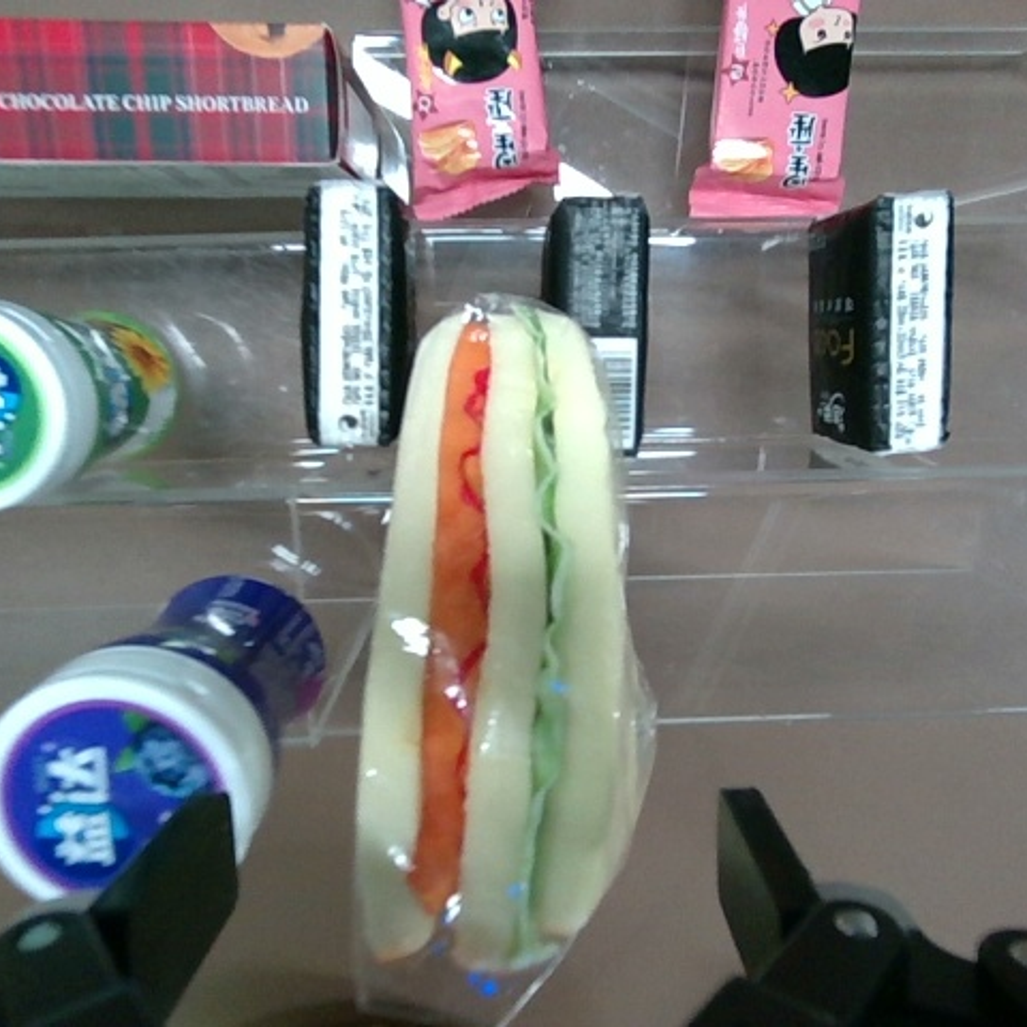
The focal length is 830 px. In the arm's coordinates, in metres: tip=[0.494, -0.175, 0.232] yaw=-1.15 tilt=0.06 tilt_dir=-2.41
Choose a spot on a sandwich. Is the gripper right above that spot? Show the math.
Sandwich: pixel (506, 749)
Spot straight below the gripper: (483, 797)
Error right in the image ≈ 0.004 m
Error up in the image ≈ 0.006 m
Image right, in the arm's axes = (cos(yaw), sin(yaw)) = (cos(-1.15), sin(-1.15)) = (0.408, -0.913)
Image up, in the arm's axes = (-sin(yaw), cos(yaw)) = (0.913, 0.408)
Move = error right × image right + error up × image up = 0.004 × (0.408, -0.913) + 0.006 × (0.913, 0.408) = (0.007, -0.001) m
New position = tip + move = (0.494, -0.175) + (0.007, -0.001) = (0.501, -0.176) m
Distance to move = √(0.007² + (-0.001)²) = 0.007 m
Lined up (within 0.02 m)? 0.007 < 0.02, so yes
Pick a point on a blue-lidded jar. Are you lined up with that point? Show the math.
Blue-lidded jar: pixel (167, 715)
Spot straight below the gripper: (483, 797)
Error right in the image ≈ -0.062 m
Error up in the image ≈ 0.013 m
Image right, in the arm's axes = (cos(yaw), sin(yaw)) = (cos(-1.15), sin(-1.15)) = (0.408, -0.913)
Image up, in the arm's axes = (-sin(yaw), cos(yaw)) = (0.913, 0.408)
Move = error right × image right + error up × image up = -0.062 × (0.408, -0.913) + 0.013 × (0.913, 0.408) = (-0.013, 0.062) m
New position = tip + move = (0.494, -0.175) + (-0.013, 0.062) = (0.481, -0.113) m
Distance to move = √((-0.013)² + 0.062²) = 0.063 m
Lined up (within 0.02 m)? 0.063 ≥ 0.02, so no
